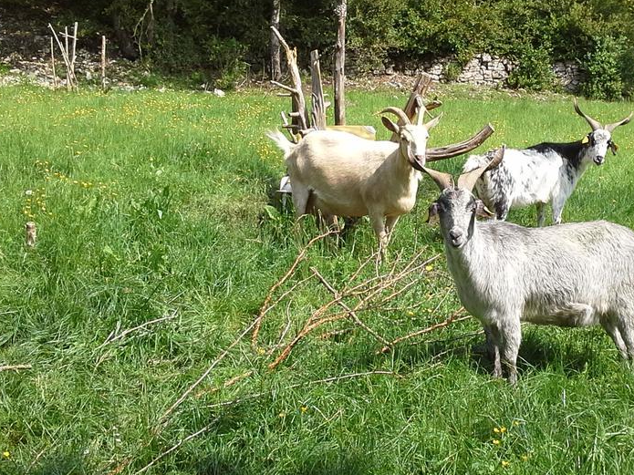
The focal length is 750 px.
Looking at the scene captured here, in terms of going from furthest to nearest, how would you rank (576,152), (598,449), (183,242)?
(576,152), (183,242), (598,449)

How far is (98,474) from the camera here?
400cm

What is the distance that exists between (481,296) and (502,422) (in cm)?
95

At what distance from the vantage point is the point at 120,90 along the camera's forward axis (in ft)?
71.1

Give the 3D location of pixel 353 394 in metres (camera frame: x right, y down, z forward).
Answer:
(0.24, 1.00, 4.73)

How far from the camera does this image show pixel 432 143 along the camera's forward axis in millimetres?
12946

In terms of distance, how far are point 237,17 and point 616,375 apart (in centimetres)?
2503

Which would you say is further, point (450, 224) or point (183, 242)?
point (183, 242)

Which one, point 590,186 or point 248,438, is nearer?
point 248,438

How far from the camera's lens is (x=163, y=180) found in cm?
901

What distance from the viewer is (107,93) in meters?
20.1

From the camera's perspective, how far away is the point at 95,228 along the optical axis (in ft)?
23.1

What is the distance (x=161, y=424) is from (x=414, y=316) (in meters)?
2.36

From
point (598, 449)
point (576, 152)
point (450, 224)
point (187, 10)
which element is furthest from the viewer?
point (187, 10)

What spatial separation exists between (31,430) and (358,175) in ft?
13.6

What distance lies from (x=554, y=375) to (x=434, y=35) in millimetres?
24794

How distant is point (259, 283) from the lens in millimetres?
6537

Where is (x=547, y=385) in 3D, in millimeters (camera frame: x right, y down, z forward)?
(1519, 976, 4761)

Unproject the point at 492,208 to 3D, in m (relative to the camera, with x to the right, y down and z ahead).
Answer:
(2.09, -0.35, 8.74)

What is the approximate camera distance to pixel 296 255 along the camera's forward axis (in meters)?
7.29

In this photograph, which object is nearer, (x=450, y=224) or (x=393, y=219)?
(x=450, y=224)

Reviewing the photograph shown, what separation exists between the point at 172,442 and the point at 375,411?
117 centimetres

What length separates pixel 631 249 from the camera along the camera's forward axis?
511 cm
